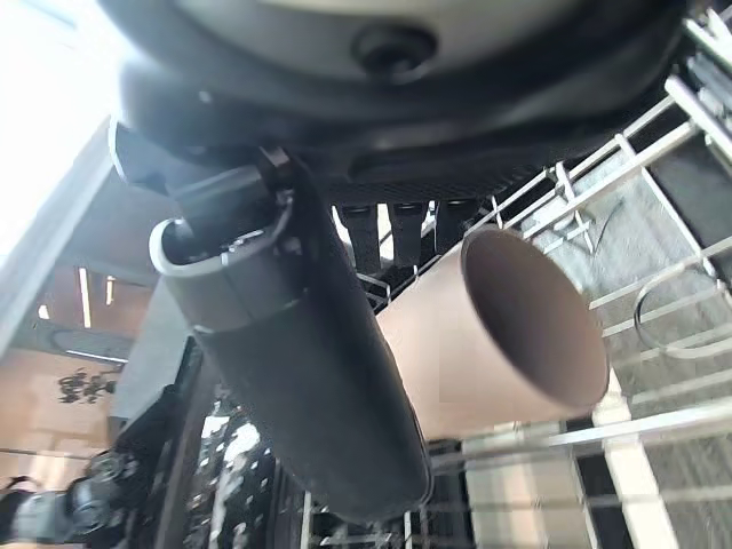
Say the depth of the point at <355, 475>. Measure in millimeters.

I'd say 83 mm.

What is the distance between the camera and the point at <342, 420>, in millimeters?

73 mm.

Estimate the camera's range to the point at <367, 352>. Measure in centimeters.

It's about 7.2 cm away.

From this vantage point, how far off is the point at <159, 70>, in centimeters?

4.5 cm from the camera.

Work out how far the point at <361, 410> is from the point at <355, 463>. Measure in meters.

Close to 0.016 m.

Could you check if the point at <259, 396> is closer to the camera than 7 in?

Yep.

